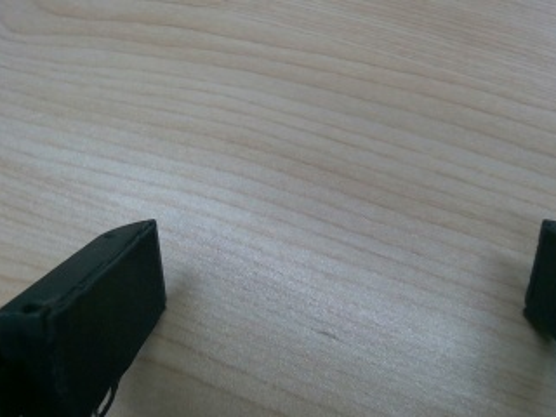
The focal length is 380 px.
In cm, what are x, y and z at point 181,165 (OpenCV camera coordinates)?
(-2.9, -1.3, 11.8)

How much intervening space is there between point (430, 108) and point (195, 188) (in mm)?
79

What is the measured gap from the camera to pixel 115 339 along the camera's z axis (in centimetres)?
7.0

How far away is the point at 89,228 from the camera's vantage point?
0.365ft

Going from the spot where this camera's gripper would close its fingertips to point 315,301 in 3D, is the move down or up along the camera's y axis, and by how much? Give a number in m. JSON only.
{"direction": "down", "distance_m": 0.017}

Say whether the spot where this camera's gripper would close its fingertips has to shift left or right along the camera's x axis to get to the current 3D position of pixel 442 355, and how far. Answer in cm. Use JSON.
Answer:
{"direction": "right", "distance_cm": 2.1}

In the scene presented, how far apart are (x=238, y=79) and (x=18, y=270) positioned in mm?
87

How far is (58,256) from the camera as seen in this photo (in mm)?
108

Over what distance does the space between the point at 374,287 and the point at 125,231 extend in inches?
2.38

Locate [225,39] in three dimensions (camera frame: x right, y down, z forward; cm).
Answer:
(-1.9, -6.3, 14.2)

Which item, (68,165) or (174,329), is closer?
(174,329)

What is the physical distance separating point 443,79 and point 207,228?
0.09 meters

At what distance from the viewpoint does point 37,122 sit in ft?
0.43

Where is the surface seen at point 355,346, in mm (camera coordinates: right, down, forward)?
(19, 34, 91)

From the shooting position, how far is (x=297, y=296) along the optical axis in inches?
3.83

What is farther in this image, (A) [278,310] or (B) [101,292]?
(A) [278,310]

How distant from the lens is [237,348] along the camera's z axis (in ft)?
0.31

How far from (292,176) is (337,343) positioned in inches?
1.93

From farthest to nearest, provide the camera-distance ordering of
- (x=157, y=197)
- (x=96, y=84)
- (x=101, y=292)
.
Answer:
(x=96, y=84), (x=157, y=197), (x=101, y=292)

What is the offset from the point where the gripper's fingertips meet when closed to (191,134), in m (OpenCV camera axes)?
(-0.046, -0.030, 0.012)

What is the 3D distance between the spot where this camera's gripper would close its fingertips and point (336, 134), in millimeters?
31

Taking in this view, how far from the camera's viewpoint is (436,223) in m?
0.10

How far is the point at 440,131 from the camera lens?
116 mm

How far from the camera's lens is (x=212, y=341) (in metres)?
0.09

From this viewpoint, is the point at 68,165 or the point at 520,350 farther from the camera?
the point at 68,165

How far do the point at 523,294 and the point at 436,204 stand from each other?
0.03m

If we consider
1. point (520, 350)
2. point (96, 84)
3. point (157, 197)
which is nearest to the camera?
point (520, 350)
